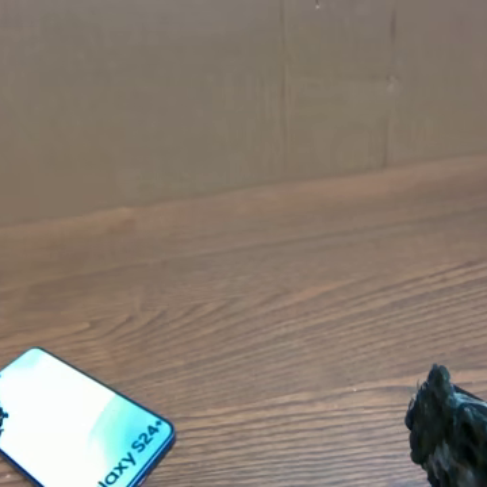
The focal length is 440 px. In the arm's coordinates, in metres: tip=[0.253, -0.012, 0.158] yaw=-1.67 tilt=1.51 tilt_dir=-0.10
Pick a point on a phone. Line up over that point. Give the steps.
Phone: pixel (84, 438)
Where the gripper would land: below the image
Error right in the image ≈ -0.098 m
Error up in the image ≈ 0.118 m
Image right, in the arm's axes = (cos(yaw), sin(yaw)) = (cos(-1.67), sin(-1.67)) = (-0.099, -0.995)
Image up, in the arm's axes = (-sin(yaw), cos(yaw)) = (0.995, -0.099)
Move = error right × image right + error up × image up = -0.098 × (-0.099, -0.995) + 0.118 × (0.995, -0.099) = (0.127, 0.086) m
New position = tip + move = (0.253, -0.012) + (0.127, 0.086) = (0.380, 0.074) m
Length of the move = √(0.127² + 0.086²) = 0.153 m
Already lined up (within 0.02 m)? 0.153 ≥ 0.02, so no
